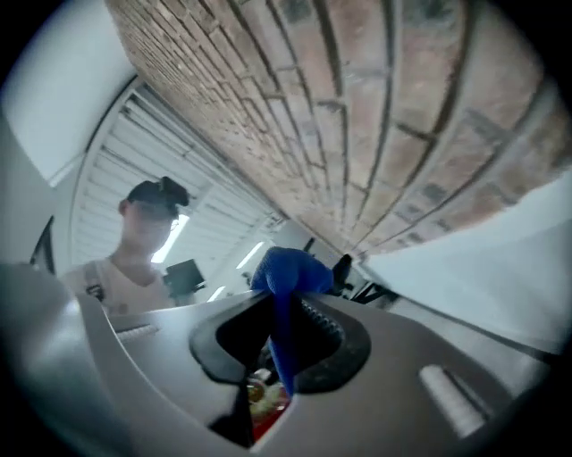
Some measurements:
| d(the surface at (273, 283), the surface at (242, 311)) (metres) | 0.04 |
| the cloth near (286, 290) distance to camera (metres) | 0.10 |
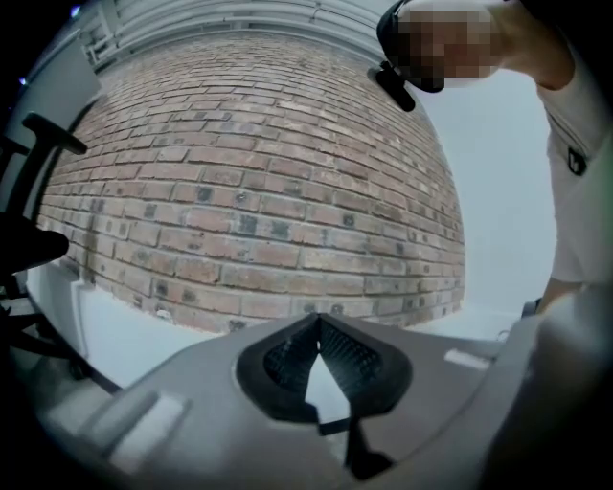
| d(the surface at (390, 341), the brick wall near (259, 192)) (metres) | 0.36 |
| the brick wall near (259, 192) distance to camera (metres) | 0.32 |
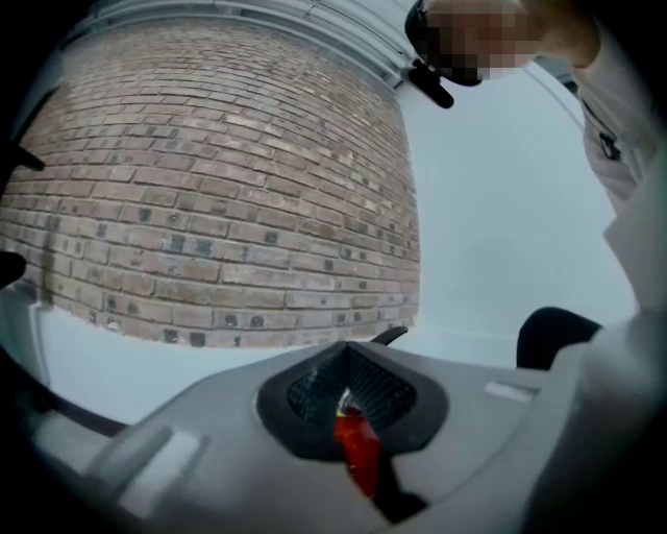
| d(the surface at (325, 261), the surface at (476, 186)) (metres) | 0.83 |
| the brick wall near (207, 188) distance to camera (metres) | 0.33 |
